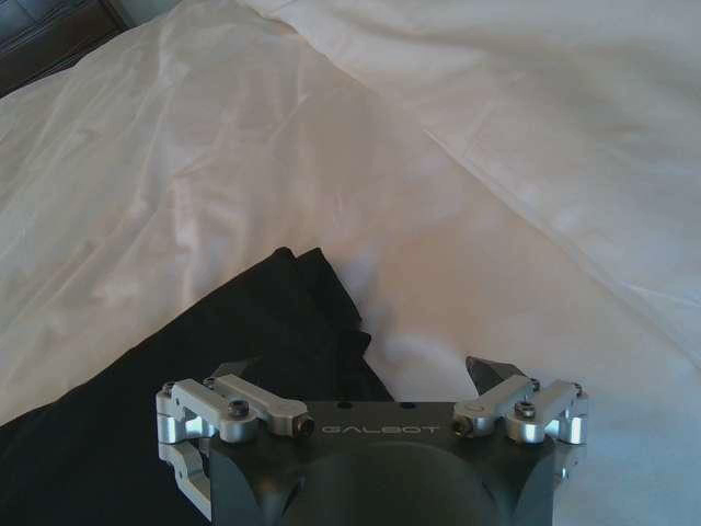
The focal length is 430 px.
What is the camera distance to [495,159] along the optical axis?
9.78 inches

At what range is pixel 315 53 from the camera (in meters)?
0.584

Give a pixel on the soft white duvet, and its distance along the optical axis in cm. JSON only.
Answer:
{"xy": [493, 219], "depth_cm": 26.1}

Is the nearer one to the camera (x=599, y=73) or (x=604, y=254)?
(x=604, y=254)

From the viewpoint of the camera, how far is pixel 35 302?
0.422 metres

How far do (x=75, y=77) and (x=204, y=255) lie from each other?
104.3cm

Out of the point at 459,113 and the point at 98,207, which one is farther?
the point at 98,207

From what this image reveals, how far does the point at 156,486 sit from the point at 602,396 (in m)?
0.231

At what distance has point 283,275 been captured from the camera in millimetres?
296

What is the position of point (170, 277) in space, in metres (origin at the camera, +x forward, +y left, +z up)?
(0.369, 0.150, -0.009)

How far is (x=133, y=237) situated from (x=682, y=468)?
18.19 inches

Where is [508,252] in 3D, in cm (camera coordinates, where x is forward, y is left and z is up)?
(24.2, -9.3, 0.9)

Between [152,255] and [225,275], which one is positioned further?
[152,255]

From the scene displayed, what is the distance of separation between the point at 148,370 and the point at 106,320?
0.332 ft

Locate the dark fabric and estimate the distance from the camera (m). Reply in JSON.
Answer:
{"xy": [220, 341], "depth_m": 0.286}

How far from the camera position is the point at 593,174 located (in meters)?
0.204

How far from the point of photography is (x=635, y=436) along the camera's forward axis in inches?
6.54

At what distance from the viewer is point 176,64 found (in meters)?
0.751

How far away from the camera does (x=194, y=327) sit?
0.305m
